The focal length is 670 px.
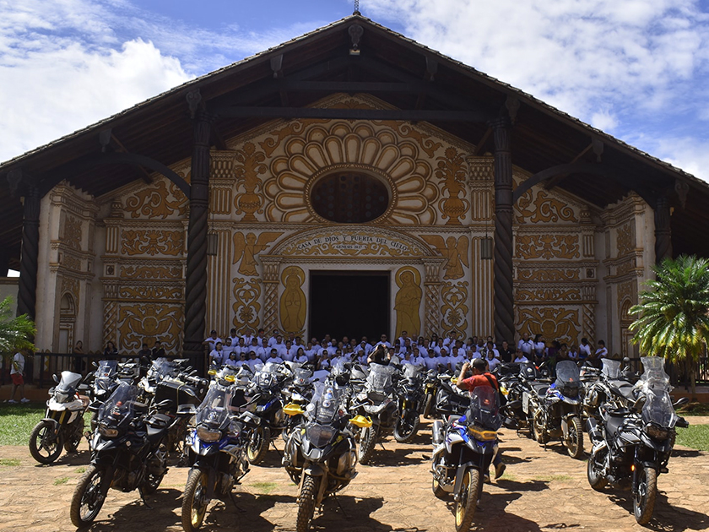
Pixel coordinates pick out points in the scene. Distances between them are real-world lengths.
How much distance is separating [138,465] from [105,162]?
11376mm

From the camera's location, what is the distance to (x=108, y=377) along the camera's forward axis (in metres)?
8.45

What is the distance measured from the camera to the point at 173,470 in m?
7.76

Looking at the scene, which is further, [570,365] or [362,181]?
[362,181]

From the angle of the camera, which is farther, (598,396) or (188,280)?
(188,280)

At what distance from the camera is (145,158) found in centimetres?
1533

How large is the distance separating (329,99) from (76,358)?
933 cm

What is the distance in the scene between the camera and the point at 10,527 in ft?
17.9

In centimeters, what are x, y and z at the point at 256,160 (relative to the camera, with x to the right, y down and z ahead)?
(-268, -289, 1834)

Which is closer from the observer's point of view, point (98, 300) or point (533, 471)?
point (533, 471)

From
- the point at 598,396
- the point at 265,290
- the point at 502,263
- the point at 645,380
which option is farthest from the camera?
the point at 265,290

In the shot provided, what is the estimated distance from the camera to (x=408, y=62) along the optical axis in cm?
1567

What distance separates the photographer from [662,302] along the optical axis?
44.6 ft

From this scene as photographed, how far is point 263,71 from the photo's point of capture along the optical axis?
50.6 feet

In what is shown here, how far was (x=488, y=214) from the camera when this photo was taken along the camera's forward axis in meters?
18.0

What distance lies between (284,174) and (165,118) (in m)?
3.63

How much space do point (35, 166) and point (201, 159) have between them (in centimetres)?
374

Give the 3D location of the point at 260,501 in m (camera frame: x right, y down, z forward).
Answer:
(-0.89, 2.23, 6.38)

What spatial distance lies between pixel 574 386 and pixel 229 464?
16.5 feet

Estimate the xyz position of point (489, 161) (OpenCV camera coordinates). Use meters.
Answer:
(3.71, -2.87, 18.32)

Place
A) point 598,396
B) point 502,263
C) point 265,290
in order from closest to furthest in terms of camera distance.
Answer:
point 598,396 → point 502,263 → point 265,290

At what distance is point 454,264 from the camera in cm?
1787

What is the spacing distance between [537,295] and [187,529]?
1460 cm
